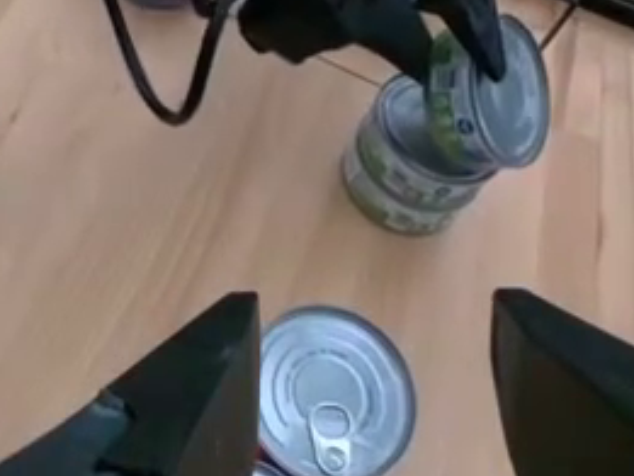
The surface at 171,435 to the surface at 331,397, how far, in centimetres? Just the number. 31.1
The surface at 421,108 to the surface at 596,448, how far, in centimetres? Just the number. 41.1
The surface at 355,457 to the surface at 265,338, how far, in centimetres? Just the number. 6.7
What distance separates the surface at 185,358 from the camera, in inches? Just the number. 3.3
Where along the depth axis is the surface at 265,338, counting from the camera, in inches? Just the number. 14.8
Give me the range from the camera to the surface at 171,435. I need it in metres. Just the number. 0.067
